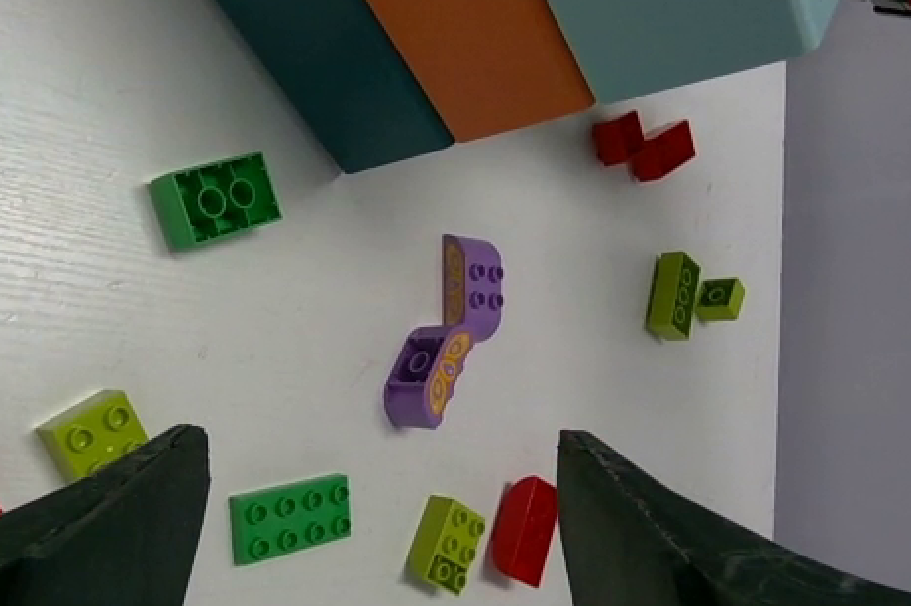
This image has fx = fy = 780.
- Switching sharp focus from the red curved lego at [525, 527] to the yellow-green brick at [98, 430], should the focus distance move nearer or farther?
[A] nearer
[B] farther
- [A] nearer
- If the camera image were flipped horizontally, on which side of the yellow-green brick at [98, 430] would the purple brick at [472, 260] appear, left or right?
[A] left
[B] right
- [A] left
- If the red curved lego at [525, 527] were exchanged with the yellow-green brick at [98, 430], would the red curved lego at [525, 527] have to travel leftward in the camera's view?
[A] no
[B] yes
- [B] yes
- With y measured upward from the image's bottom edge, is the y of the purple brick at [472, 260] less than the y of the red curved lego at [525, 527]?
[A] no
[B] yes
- [A] no
